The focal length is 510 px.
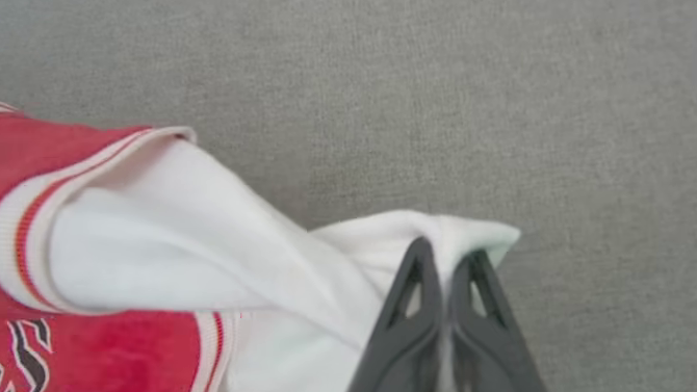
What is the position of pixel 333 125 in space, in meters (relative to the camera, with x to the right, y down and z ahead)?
(-0.007, -0.034, 0.254)

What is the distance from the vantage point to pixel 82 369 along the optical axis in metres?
0.219

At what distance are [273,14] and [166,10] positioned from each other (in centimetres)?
6.7

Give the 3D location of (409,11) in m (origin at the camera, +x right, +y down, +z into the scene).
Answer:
(0.032, -0.098, 0.273)

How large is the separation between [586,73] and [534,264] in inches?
3.95

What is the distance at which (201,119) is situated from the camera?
0.274 m

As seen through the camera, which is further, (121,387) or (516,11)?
(516,11)

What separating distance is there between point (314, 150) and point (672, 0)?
0.648 feet

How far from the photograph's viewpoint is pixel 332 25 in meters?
0.281

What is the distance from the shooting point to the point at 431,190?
22.8 centimetres

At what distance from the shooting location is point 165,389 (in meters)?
0.203

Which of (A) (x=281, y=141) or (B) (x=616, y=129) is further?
(A) (x=281, y=141)

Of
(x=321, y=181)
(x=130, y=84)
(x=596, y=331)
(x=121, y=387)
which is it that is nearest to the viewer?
(x=596, y=331)

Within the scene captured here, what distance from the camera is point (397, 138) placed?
0.795 feet

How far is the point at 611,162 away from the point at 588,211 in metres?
0.027

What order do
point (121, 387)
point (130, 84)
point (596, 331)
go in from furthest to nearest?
point (130, 84)
point (121, 387)
point (596, 331)

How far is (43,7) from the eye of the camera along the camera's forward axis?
35.0 centimetres

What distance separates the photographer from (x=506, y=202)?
0.715 feet

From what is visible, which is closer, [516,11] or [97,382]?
[97,382]

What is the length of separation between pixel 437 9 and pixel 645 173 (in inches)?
5.35

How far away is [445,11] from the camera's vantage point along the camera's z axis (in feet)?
0.876

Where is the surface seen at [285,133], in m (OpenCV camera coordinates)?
(-0.030, -0.030, 0.258)

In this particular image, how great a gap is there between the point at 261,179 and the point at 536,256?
132mm
